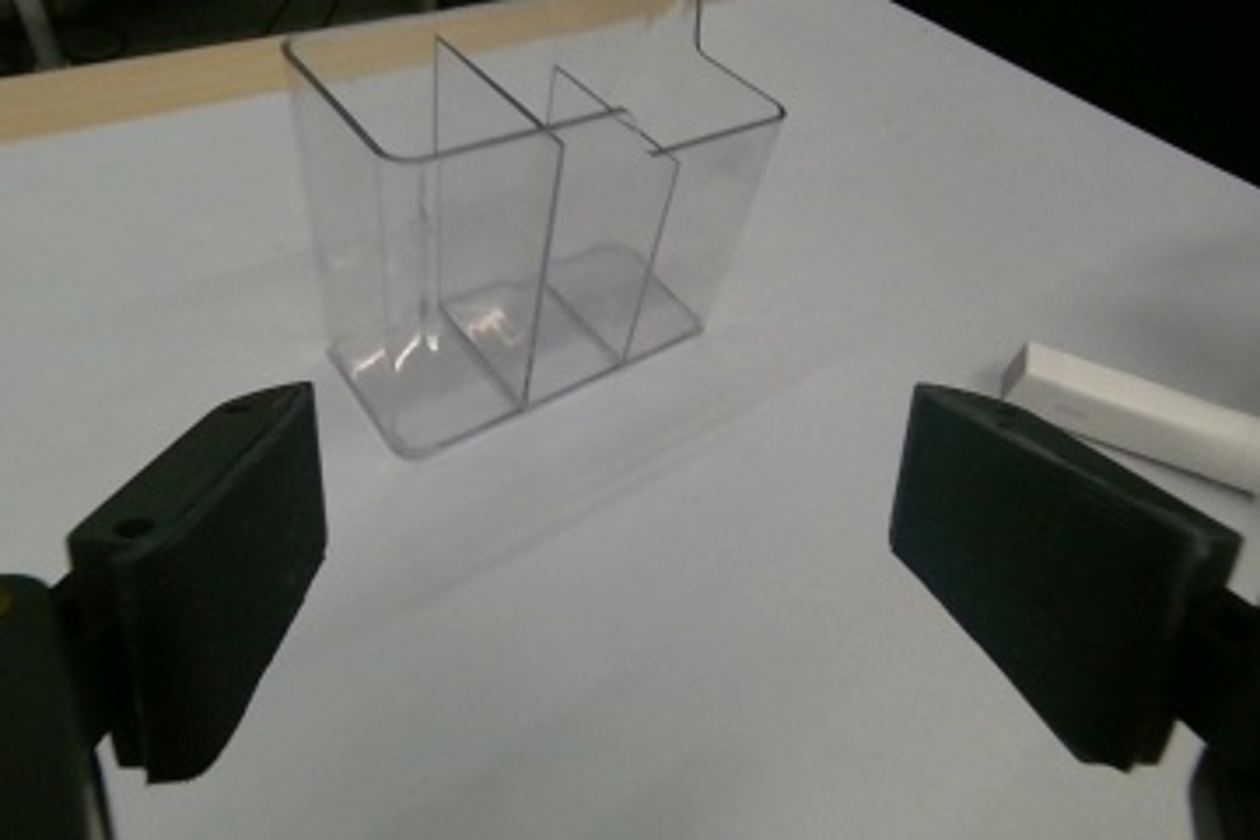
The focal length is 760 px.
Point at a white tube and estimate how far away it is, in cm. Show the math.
Pixel: (1118, 411)
Endpoints: (1144, 453), (1165, 390)
Size in the image = √((1165 − 1144)² + (453 − 390)²) = 66 px
Physical size ≈ 2.2 cm
Distance = focal length × physical size / size in the image = 760 × 2.2 / 66 = 25.3 cm
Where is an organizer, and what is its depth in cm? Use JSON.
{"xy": [537, 162], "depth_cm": 17.3}
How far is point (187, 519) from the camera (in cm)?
7.0
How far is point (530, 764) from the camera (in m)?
0.178
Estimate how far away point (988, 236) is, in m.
0.351
